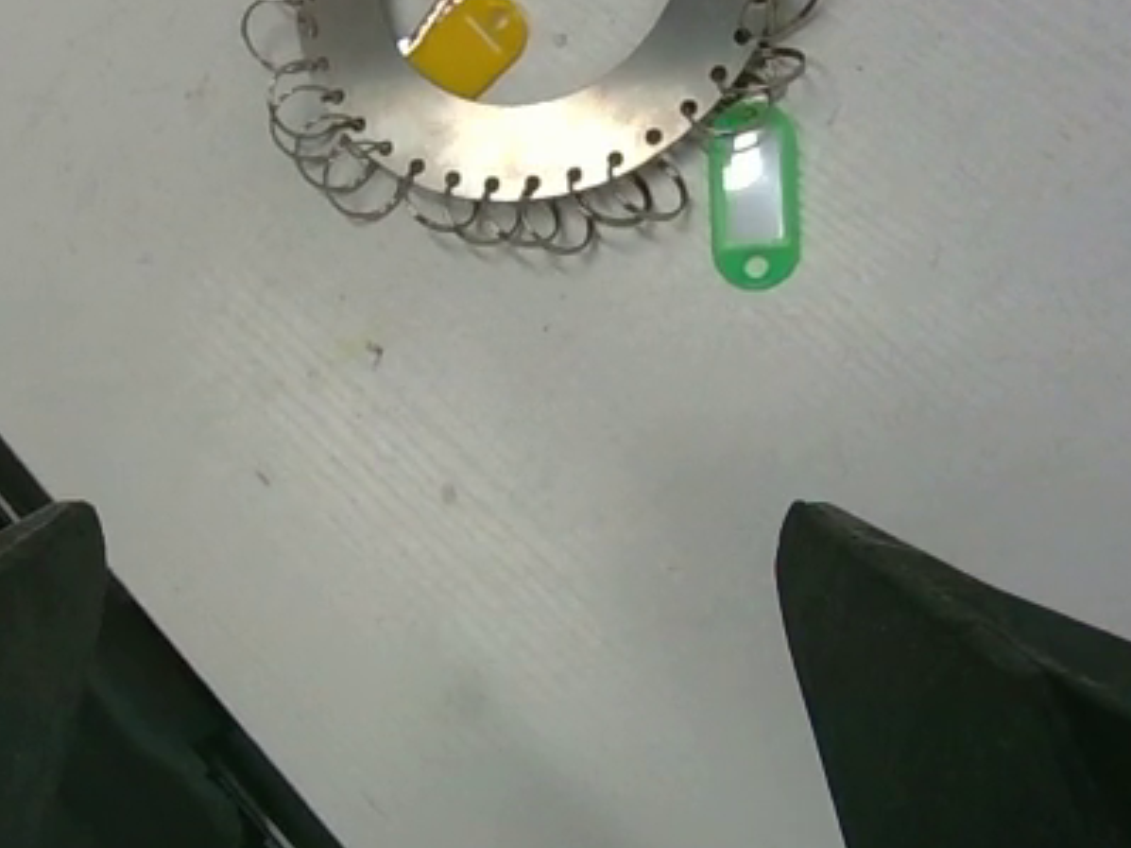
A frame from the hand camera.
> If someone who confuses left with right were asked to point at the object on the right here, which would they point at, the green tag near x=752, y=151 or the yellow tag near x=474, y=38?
the yellow tag
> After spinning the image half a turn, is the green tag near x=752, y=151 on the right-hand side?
no
